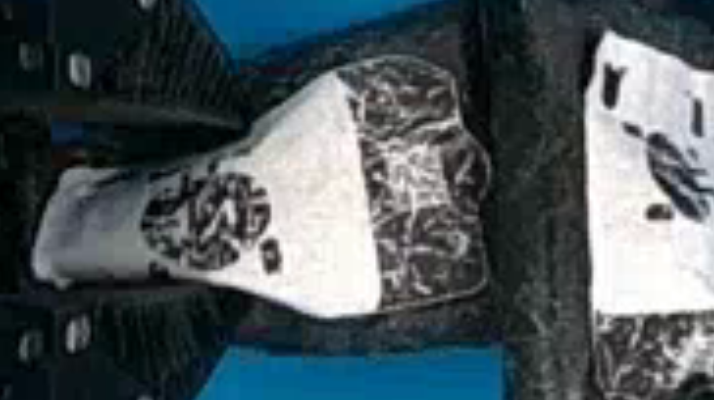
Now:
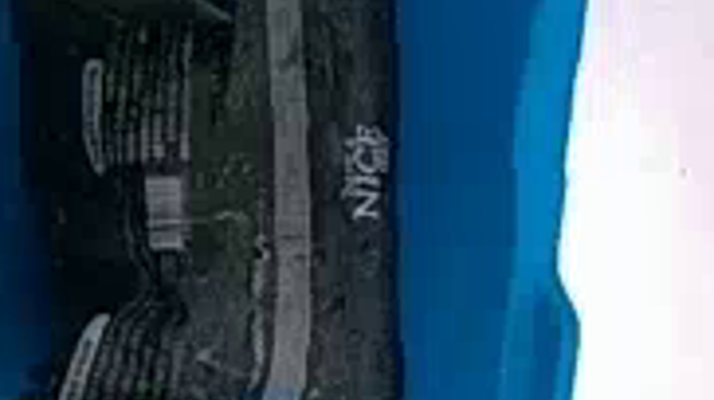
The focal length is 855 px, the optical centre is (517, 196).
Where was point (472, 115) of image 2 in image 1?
out of view
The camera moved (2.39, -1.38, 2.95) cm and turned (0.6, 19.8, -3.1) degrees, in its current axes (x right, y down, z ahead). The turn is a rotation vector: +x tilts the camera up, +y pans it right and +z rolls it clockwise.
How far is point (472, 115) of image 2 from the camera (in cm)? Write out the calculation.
In image 1: out of view, so can't triangulate
Depth ≈ 19.8 cm
